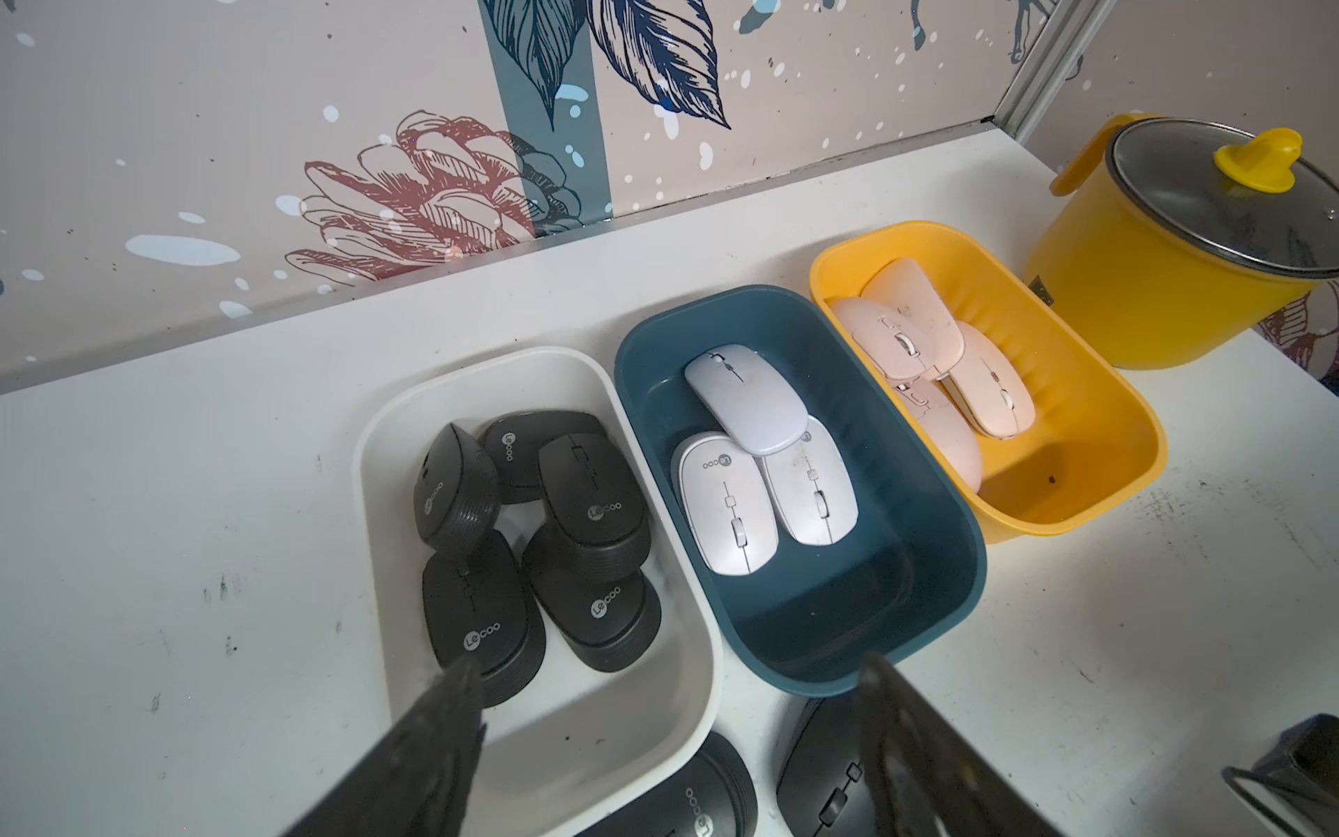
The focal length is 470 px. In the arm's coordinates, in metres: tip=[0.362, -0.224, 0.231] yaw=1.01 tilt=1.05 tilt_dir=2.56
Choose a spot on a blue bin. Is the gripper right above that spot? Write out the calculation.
Blue bin: pixel (867, 594)
Going straight down, the gripper lands at: (650, 718)
Offset right in the image: about 0.144 m
Offset up in the image: about 0.066 m
Image right, in the arm's axes = (cos(yaw), sin(yaw)) = (cos(1.01), sin(1.01)) = (0.532, 0.847)
Image up, in the arm's axes = (-sin(yaw), cos(yaw)) = (-0.847, 0.532)
Move = offset right * image right + offset up * image up = 0.144 * (0.532, 0.847) + 0.066 * (-0.847, 0.532) = (0.021, 0.157) m
Goal = tip + move = (0.362, -0.224) + (0.021, 0.157) = (0.383, -0.067) m
Distance to move = sqrt(0.021^2 + 0.157^2) = 0.158 m
Lined up (within 0.02 m)? 0.158 >= 0.02, so no
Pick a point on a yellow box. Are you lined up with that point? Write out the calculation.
Yellow box: pixel (1090, 455)
Going straight down, the gripper lands at: (650, 718)
Offset right in the image: about 0.328 m
Offset up in the image: about 0.156 m
Image right, in the arm's axes = (cos(yaw), sin(yaw)) = (cos(1.01), sin(1.01)) = (0.532, 0.847)
Image up, in the arm's axes = (-sin(yaw), cos(yaw)) = (-0.847, 0.532)
Move = offset right * image right + offset up * image up = 0.328 * (0.532, 0.847) + 0.156 * (-0.847, 0.532) = (0.042, 0.361) m
Goal = tip + move = (0.362, -0.224) + (0.042, 0.361) = (0.404, 0.137) m
Distance to move = sqrt(0.042^2 + 0.361^2) = 0.363 m
Lined up (within 0.02 m)? 0.363 >= 0.02, so no
